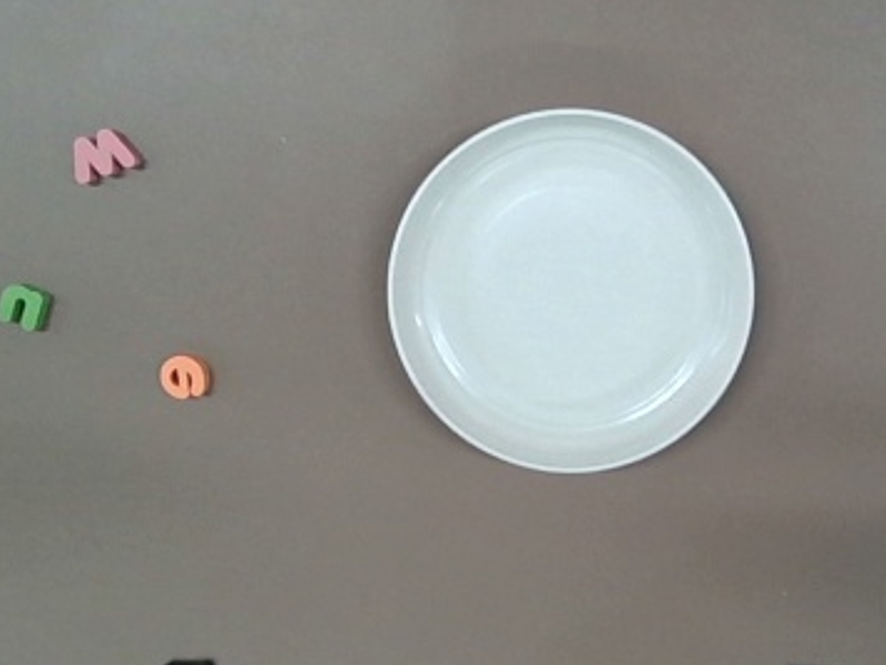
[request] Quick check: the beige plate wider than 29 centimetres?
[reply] No
